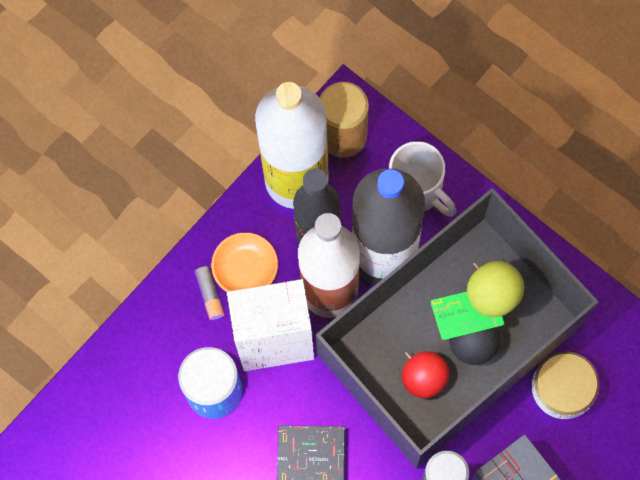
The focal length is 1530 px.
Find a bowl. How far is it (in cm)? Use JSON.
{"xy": [244, 262], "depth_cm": 208.4}
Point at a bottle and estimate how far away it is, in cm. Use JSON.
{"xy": [291, 139], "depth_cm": 187.3}
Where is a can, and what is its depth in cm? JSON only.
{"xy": [210, 382], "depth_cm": 193.0}
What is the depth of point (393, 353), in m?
2.046
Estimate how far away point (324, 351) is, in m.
1.971
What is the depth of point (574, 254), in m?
2.084
